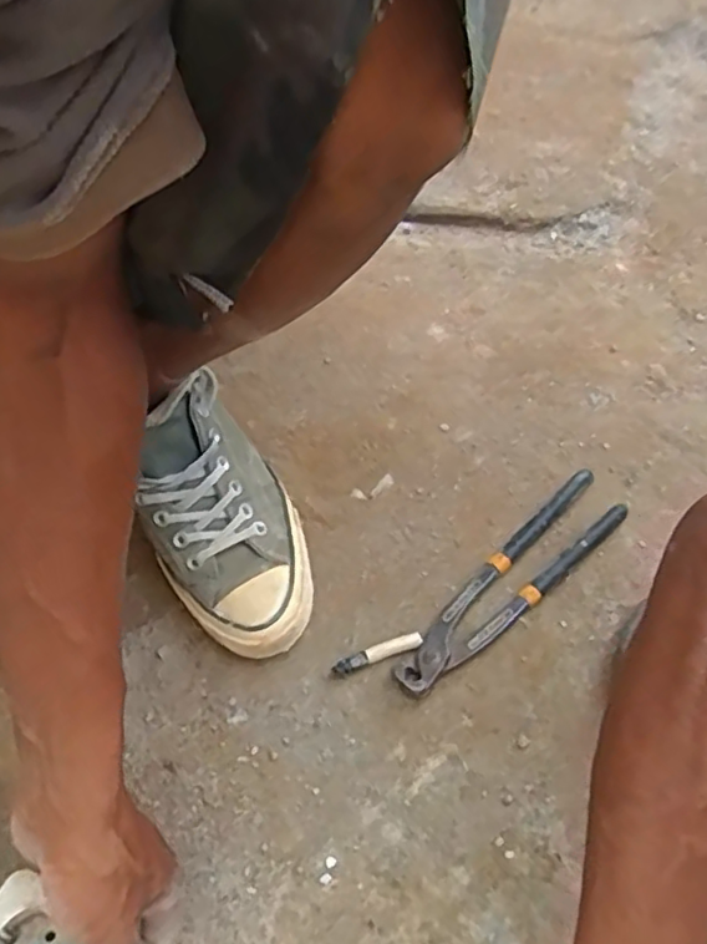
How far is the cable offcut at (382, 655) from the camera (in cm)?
51.5
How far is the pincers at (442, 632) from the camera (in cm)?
54.0
